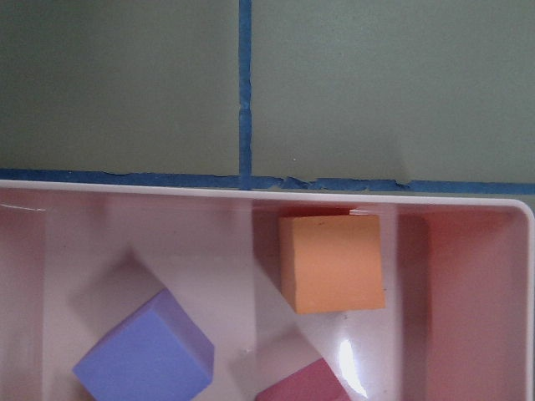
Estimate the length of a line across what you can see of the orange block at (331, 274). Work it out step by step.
True span: about 6.1 cm
Opposite edges: (328, 215), (333, 312)
Span in pixels = sqrt((333 - 328)^2 + (312 - 215)^2) = 97 px
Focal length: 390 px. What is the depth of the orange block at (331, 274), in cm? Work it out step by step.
Depth = focal length * true span / span in pixels = 390 * 6.1 / 97 = 24.5 cm
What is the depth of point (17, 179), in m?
0.293
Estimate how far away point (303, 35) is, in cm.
31.8
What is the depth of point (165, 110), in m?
0.305
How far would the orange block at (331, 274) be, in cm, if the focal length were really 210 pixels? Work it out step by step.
Depth = focal length * true span / span in pixels = 210 * 6.1 / 97 = 13.2 cm
